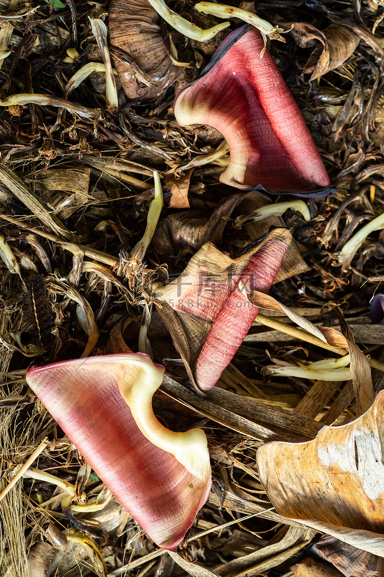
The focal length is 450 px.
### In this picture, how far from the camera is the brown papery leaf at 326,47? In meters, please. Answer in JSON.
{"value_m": 0.307}

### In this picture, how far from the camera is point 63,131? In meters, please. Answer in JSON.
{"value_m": 0.308}

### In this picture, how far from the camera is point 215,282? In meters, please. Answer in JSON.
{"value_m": 0.299}

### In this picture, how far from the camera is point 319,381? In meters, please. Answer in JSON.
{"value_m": 0.341}

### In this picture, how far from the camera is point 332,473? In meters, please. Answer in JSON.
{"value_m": 0.289}

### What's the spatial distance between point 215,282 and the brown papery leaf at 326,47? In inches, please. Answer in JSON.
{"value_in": 6.9}

